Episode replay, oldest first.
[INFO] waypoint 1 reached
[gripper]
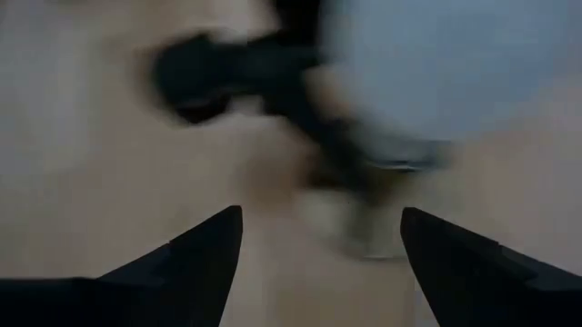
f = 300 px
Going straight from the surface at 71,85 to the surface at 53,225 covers 5.1 in.
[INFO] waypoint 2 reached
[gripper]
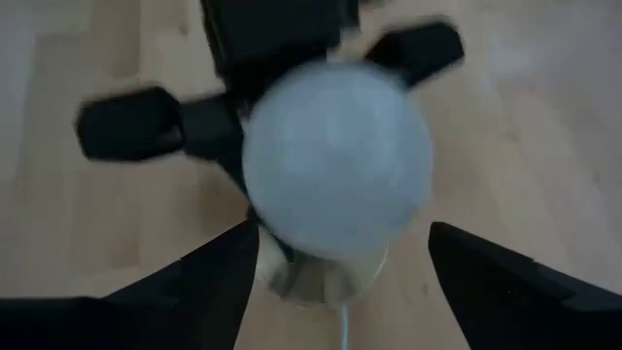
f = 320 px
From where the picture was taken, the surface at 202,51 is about 10.5 in away.
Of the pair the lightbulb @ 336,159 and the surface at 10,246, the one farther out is the surface at 10,246.
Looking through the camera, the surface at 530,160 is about 9.8 in away.
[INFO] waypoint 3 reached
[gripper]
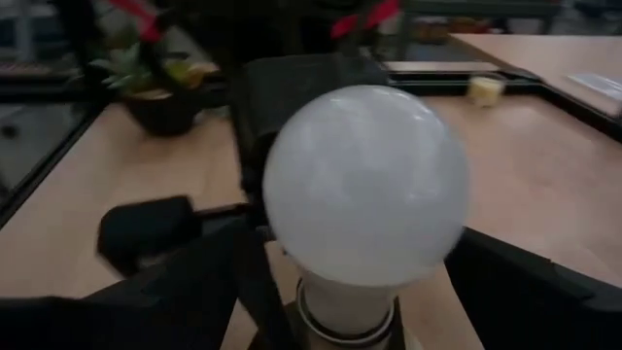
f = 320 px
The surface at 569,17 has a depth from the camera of 114.3 in.
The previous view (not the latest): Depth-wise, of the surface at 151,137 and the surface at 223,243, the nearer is the surface at 223,243.
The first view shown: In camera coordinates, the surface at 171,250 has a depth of 2.8 in.
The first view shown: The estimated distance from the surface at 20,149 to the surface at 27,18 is 6.4 in.
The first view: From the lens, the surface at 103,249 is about 7.9 in away.
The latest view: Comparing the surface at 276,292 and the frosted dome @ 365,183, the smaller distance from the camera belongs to the frosted dome @ 365,183.
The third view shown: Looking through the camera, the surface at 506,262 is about 2.9 in away.
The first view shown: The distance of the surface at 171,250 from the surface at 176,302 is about 0.5 in.
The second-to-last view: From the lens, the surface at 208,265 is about 2.8 in away.
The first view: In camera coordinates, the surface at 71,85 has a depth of 10.4 in.
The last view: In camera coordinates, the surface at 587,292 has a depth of 2.4 in.
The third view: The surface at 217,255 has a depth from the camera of 3.2 in.
